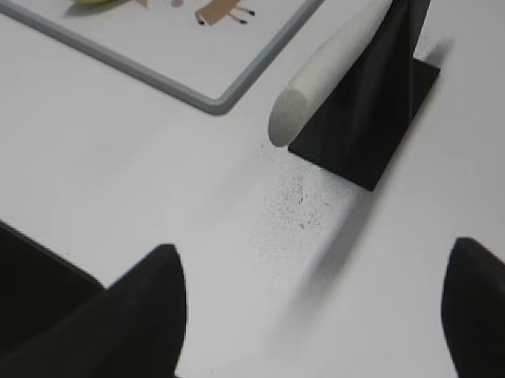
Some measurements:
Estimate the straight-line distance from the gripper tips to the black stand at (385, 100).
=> 33.1 cm
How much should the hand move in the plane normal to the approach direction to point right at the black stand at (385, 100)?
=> right: 6.2 cm; down: 4.9 cm
